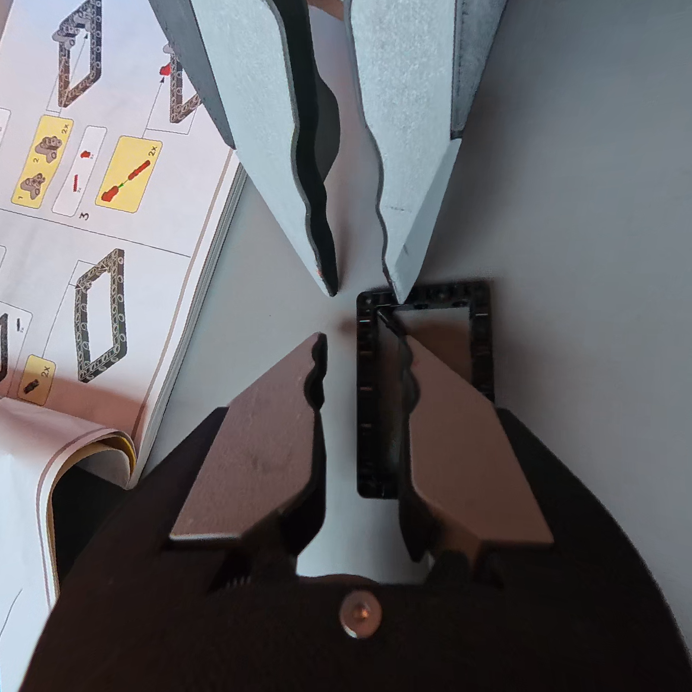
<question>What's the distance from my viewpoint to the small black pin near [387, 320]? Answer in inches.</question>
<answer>roughly 6.0 inches</answer>
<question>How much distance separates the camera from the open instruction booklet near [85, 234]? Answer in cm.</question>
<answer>roughly 20.6 centimetres</answer>
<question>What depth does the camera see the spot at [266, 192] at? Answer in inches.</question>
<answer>roughly 5.1 inches</answer>
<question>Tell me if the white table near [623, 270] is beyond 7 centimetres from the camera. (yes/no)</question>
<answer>yes</answer>
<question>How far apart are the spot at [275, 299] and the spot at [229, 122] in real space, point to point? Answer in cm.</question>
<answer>roughly 7.4 centimetres</answer>
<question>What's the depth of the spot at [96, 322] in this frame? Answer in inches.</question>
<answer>roughly 7.6 inches</answer>
